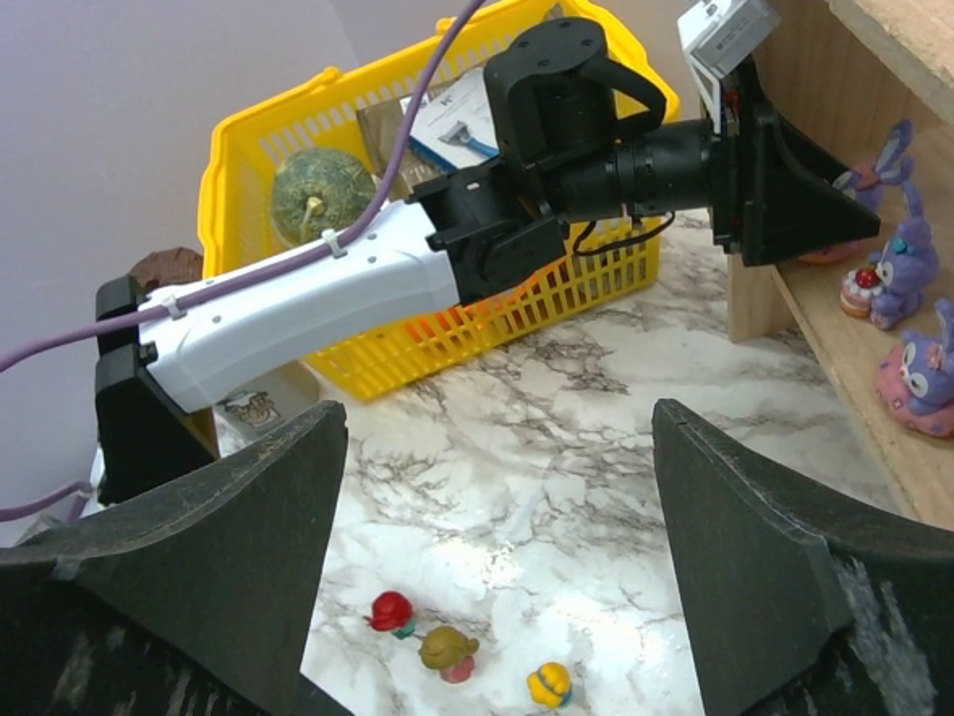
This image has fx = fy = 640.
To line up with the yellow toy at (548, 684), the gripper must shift right.
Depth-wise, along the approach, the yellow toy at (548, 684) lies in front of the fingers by 0.021 m.
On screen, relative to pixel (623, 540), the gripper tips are higher.
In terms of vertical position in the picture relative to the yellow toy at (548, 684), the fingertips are further up.
